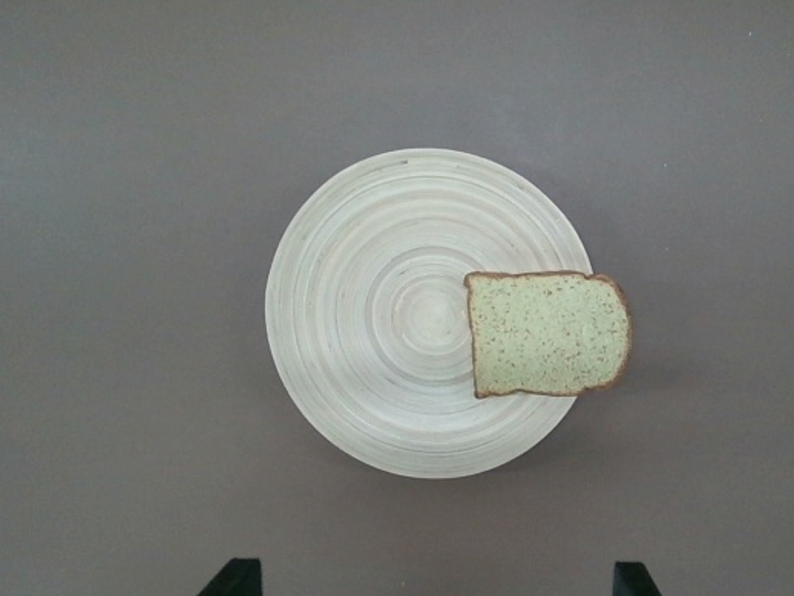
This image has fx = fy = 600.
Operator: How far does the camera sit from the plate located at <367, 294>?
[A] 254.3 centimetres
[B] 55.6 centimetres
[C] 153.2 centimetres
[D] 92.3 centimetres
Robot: [B] 55.6 centimetres
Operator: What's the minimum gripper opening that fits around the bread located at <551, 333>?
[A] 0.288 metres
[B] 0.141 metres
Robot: [B] 0.141 metres
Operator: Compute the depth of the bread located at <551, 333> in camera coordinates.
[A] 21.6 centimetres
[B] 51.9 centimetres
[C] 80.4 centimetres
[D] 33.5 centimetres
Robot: [B] 51.9 centimetres
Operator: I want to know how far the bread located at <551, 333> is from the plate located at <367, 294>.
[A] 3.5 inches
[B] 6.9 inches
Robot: [B] 6.9 inches
